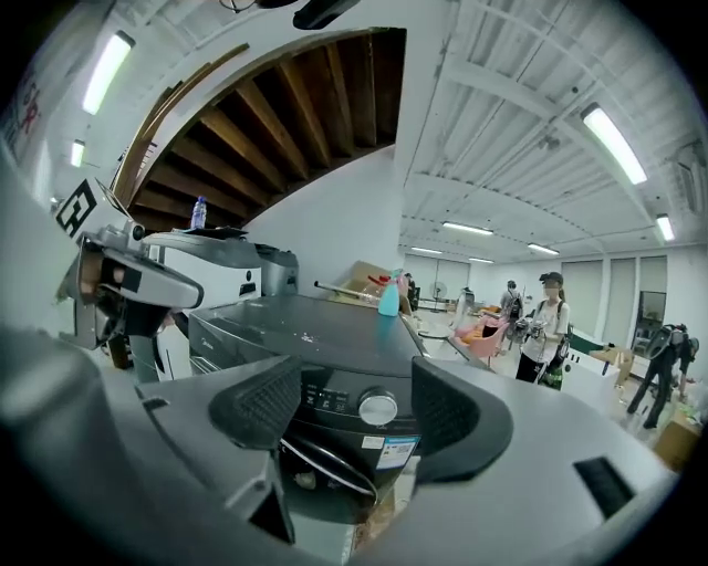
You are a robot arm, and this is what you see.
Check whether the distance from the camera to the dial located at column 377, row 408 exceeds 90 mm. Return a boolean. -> true
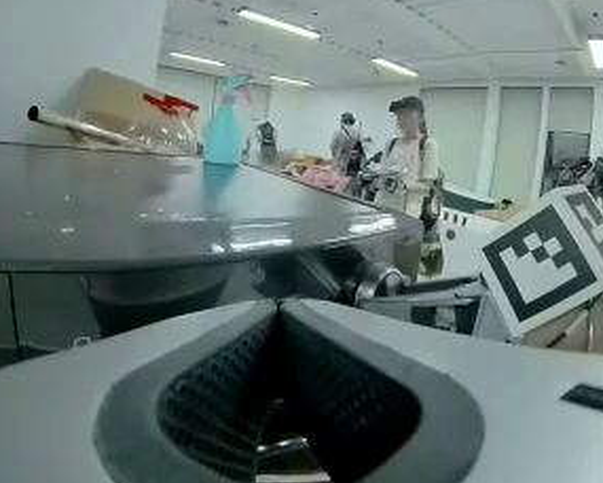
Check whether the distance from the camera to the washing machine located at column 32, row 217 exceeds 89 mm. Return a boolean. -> true
